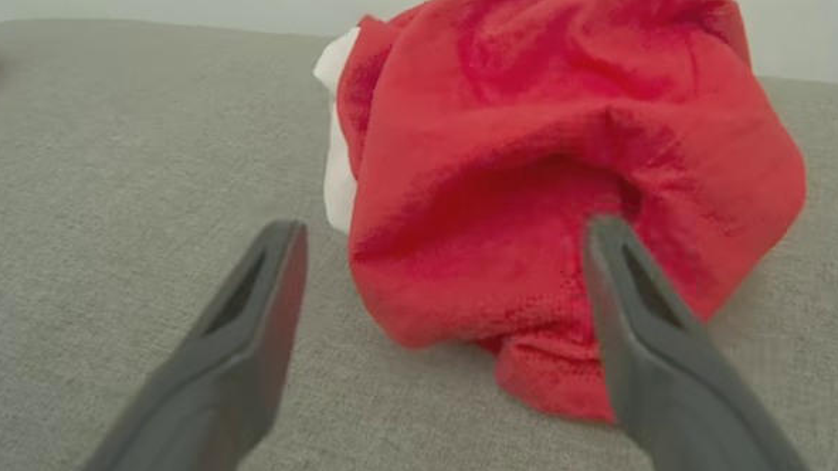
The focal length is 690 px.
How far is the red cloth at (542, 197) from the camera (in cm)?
19.4
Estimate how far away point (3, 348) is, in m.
0.241
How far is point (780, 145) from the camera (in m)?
0.191
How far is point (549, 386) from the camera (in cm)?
19.7
